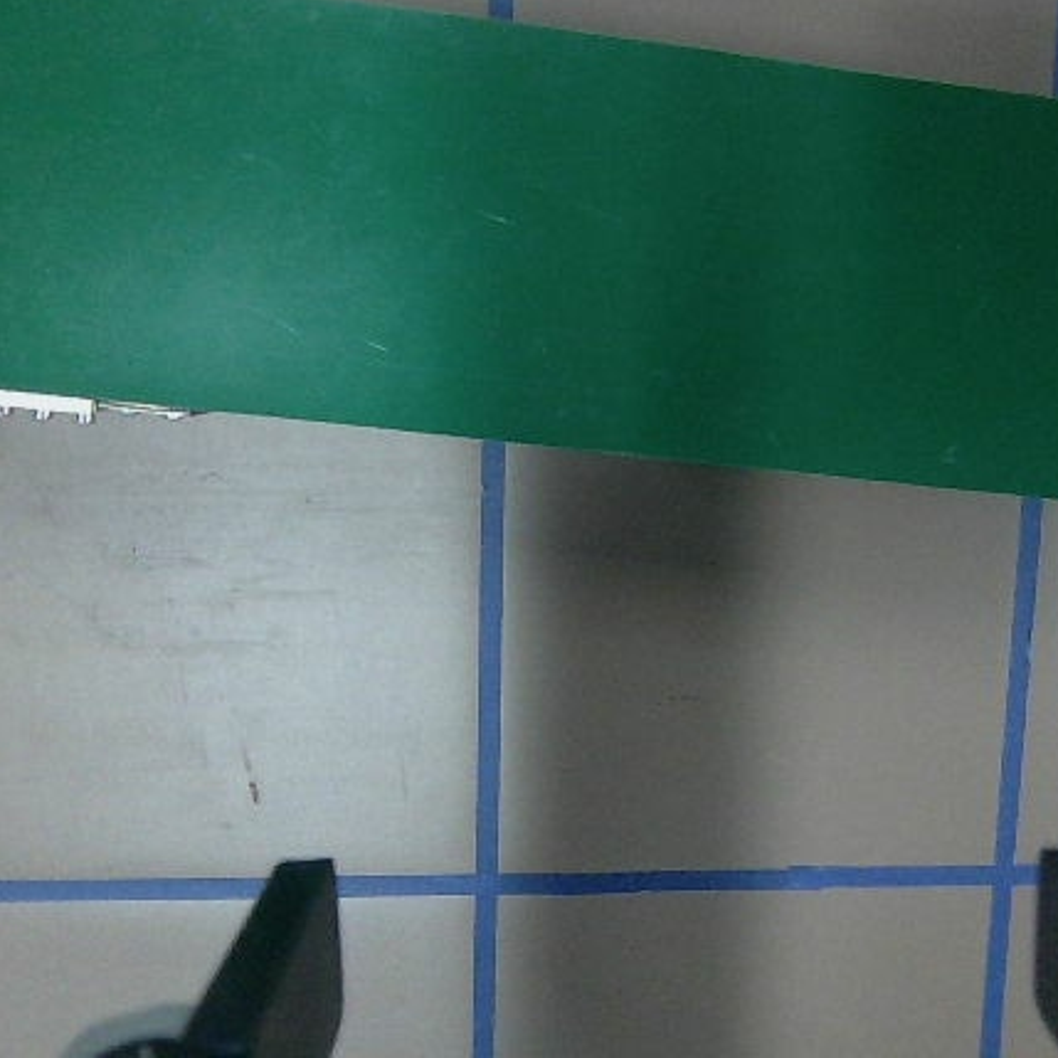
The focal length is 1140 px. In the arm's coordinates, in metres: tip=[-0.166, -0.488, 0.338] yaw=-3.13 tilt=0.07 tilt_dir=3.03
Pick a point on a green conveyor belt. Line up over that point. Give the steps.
Green conveyor belt: at (178, 193)
Spot straight below the gripper: (566, 513)
Gap right in the picture ~ -0.139 m
Gap up in the picture ~ 0.129 m
Picture right, in the arm's axes = (cos(yaw), sin(yaw)) = (cos(-3.13), sin(-3.13)) = (-1.000, -0.012)
Picture up, in the arm's axes = (-sin(yaw), cos(yaw)) = (0.012, -1.000)
Move = gap right * picture right + gap up * picture up = -0.139 * (-1.000, -0.012) + 0.129 * (0.012, -1.000) = (0.141, -0.127) m
Target = tip + move = (-0.166, -0.488) + (0.141, -0.127) = (-0.025, -0.615) m
Length of the move = sqrt(0.141**2 + (-0.127)**2) = 0.190 m
Lined up already (within 0.02 m)? 0.190 >= 0.02, so no
